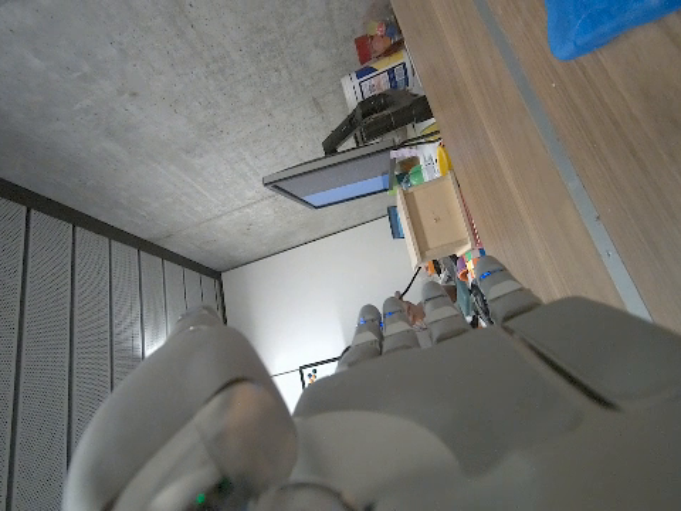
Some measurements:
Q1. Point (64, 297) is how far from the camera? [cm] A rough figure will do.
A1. Estimated at 128 centimetres.

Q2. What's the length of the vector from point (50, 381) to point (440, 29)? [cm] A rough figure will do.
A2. Best guess: 164 centimetres.

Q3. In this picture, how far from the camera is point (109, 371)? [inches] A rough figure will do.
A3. Around 55 inches.

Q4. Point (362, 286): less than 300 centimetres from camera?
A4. Yes.

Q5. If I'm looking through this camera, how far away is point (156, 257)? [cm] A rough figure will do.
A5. It's 191 centimetres away.

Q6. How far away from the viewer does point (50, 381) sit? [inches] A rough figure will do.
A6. That's 45 inches.

